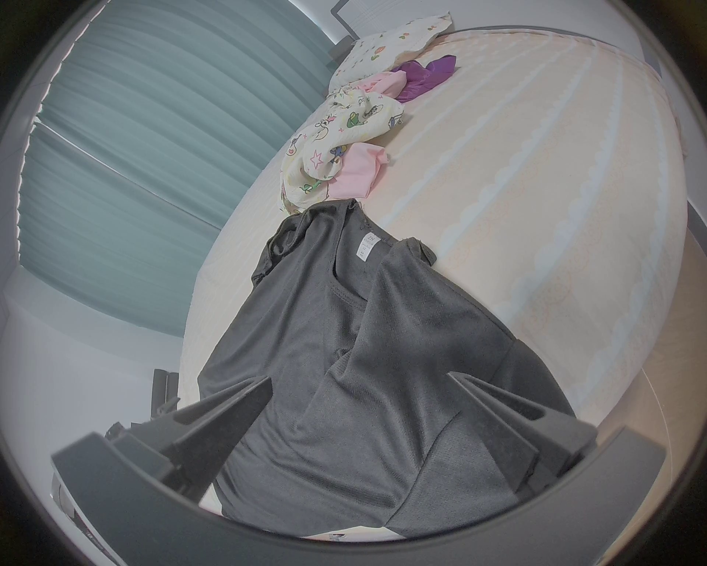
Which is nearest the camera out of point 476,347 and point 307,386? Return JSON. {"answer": "point 476,347"}
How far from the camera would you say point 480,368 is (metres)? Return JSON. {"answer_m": 0.104}
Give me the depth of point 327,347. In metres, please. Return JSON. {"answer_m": 0.185}
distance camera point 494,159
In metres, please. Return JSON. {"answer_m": 0.150}
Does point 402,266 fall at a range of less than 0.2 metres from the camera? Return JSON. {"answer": true}
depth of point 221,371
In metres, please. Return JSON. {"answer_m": 0.326}
